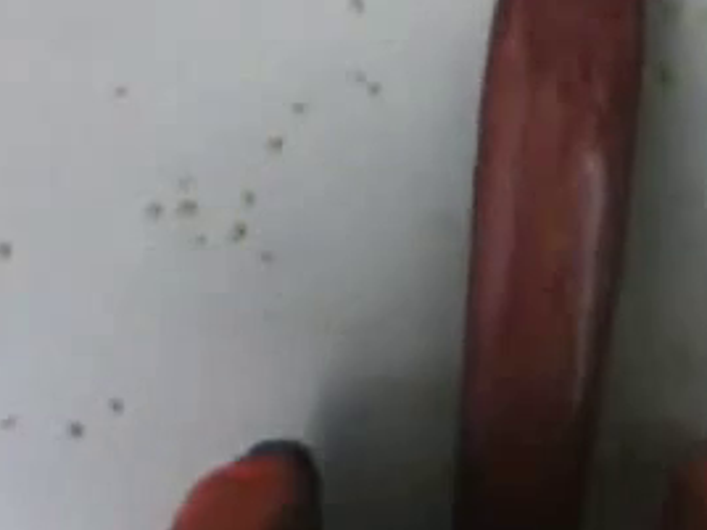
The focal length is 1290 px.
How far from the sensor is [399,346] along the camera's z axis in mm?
125

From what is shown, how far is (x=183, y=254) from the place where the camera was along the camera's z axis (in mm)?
127

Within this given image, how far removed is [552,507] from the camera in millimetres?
115

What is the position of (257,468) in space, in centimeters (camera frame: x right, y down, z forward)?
(-0.8, 1.7, 11.0)

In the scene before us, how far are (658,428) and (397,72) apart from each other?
0.137 feet

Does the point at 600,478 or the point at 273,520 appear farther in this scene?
the point at 600,478

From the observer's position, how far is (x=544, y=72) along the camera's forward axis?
0.364 feet

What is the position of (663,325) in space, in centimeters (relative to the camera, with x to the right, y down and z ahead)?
(2.9, 0.6, 12.1)

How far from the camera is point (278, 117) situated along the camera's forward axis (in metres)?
0.125

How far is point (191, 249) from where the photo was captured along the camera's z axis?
0.417ft

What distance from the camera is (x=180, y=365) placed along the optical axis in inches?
5.04

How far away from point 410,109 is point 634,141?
0.022 metres

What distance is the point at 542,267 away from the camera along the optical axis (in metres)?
0.112

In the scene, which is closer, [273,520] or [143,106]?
[273,520]

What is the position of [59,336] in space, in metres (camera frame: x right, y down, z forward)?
(-0.028, 0.007, 0.130)

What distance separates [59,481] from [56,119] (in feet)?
0.114

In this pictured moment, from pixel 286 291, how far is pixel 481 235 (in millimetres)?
21

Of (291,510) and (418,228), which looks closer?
(291,510)

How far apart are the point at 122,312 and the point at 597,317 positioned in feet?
0.151

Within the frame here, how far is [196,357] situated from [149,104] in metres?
0.025

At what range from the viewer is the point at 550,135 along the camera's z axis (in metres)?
0.111
